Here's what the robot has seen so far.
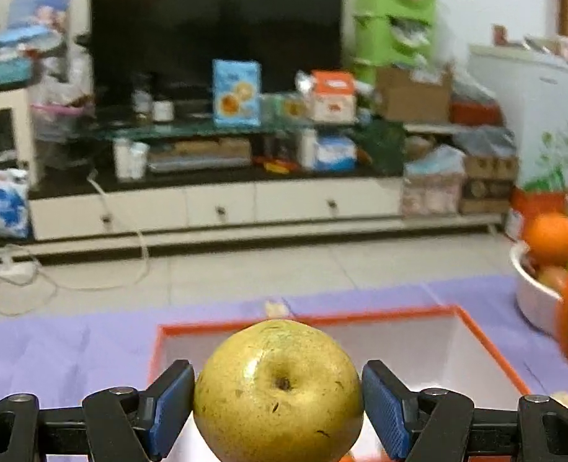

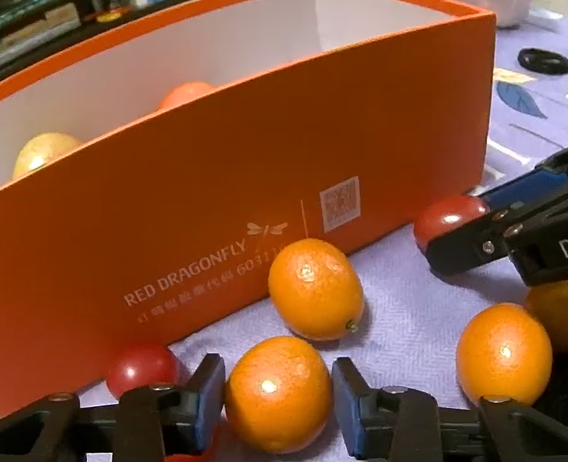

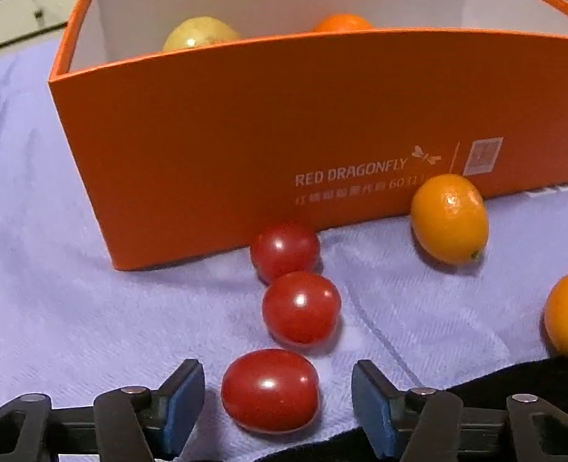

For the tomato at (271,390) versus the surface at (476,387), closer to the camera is the tomato at (271,390).
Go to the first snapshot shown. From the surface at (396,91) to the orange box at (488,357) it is 1.5 m.
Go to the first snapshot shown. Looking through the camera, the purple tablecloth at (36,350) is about 0.5 m away.
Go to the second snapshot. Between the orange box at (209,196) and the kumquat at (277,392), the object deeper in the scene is the orange box.
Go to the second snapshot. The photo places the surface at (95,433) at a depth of 0.1 m.
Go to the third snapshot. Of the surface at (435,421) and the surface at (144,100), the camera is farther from the surface at (144,100).
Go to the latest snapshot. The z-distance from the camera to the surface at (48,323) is 0.2 m.
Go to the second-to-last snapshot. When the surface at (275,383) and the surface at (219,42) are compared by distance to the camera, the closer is the surface at (275,383).
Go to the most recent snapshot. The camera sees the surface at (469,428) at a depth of 0.1 m.
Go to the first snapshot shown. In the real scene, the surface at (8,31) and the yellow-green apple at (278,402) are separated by 2.2 m, point to point.
